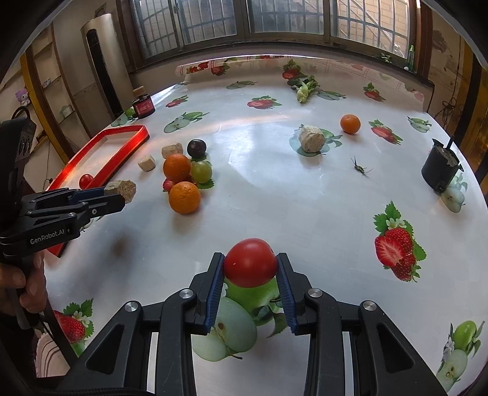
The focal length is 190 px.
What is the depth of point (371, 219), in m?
0.17
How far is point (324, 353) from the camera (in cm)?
4.2
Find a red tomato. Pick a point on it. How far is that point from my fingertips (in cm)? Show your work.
Where the fingertips would meet: at (250, 261), depth ≈ 12.9 cm
Red tomato: at (251, 263), depth ≈ 10.1 cm
Ahead = object depth − fingertip depth = 10.1 − 12.9 = -2.8 cm
Right of the fingertips ≈ 0.1 cm
Down from the fingertips ≈ -0.7 cm
Distance = √(ahead² + right² + down²) = √((-2.8)² + 0.1² + (-0.7)²) = 2.9 cm
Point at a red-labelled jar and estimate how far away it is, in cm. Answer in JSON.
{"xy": [143, 105], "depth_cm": 39.6}
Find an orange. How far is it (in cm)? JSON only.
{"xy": [183, 194], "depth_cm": 18.2}
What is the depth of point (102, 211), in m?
0.14
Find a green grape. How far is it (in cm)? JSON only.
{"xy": [200, 169], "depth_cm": 21.3}
